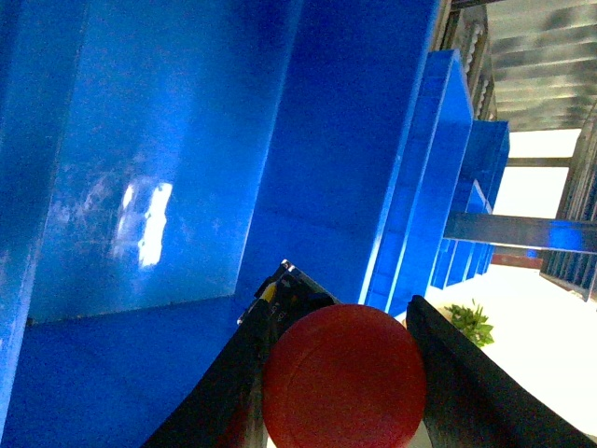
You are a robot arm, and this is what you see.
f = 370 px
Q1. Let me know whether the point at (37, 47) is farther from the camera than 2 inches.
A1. yes

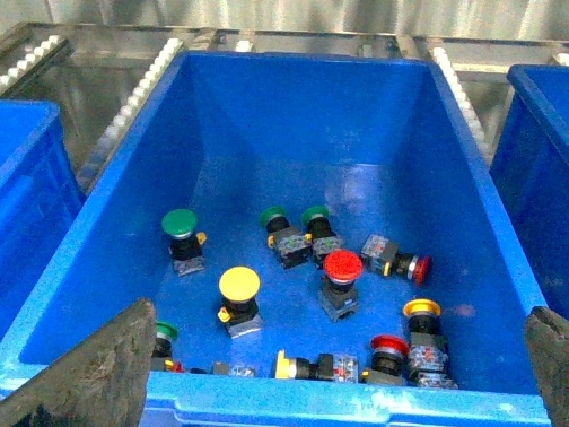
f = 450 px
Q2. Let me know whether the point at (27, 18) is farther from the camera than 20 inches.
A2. yes

